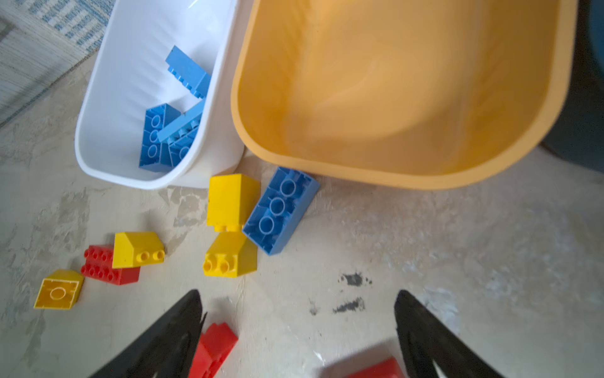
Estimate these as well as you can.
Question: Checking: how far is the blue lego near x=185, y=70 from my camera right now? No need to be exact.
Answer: 21 cm

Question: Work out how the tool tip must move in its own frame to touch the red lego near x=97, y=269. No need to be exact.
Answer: 21 cm left; 9 cm down; 10 cm forward

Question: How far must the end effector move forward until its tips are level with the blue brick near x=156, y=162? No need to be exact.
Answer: 15 cm

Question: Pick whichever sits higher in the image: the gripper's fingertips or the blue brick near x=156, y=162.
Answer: the blue brick near x=156, y=162

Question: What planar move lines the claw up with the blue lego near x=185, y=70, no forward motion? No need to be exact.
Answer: 11 cm left; 9 cm up

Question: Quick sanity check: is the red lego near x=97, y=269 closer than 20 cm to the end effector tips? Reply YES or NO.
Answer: NO

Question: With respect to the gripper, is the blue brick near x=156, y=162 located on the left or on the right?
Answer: left

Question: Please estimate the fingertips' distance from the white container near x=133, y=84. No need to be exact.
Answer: 28 cm

